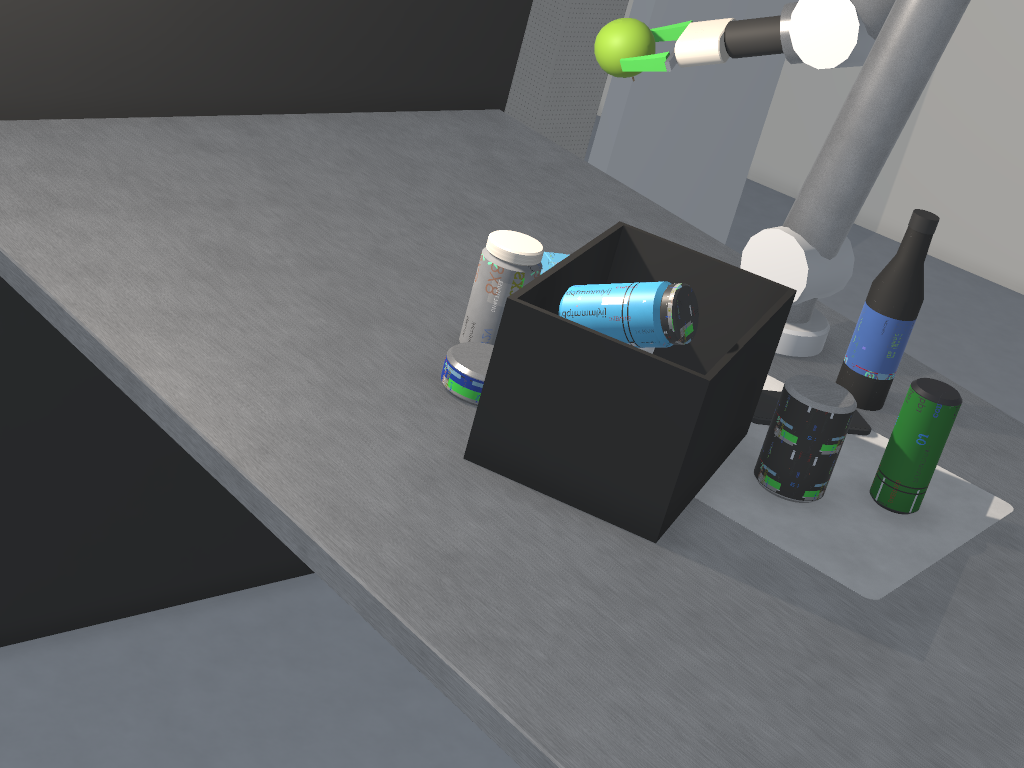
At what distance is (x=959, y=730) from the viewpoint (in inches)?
58.23

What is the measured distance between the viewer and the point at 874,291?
1.988 metres

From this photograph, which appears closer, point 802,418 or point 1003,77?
point 802,418

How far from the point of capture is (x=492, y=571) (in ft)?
4.983

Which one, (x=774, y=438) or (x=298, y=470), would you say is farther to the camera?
(x=774, y=438)

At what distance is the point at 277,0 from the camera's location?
234.2cm

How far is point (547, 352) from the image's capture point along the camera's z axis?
1614 mm

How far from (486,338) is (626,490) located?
0.316 meters

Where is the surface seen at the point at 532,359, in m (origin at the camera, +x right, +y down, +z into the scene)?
(0.019, -0.022, 1.623)

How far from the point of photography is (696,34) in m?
2.168

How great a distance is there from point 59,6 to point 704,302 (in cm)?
87.4

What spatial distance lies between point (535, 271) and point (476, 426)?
0.249 meters

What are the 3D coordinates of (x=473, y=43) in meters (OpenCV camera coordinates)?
(-0.056, -0.497, 2.608)

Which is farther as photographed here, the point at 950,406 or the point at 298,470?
the point at 950,406

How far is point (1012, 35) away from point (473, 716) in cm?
410.3

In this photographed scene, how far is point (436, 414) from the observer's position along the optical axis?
5.754 ft

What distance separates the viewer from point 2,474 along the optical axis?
242.6 cm
